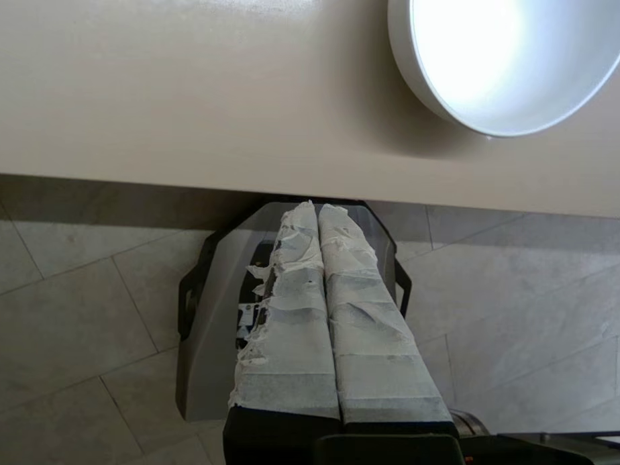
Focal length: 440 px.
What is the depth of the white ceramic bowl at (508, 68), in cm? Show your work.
True size ≈ 10.6 cm
Opposite edges: (399, 68), (614, 68)
Size in the image = 614 - 399 = 215 px
Distance from the camera = focal length · true size / size in the image = 440 · 10.6 / 215 = 21.7 cm
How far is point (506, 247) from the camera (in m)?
1.40
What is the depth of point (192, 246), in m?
1.20
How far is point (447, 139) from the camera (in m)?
0.27
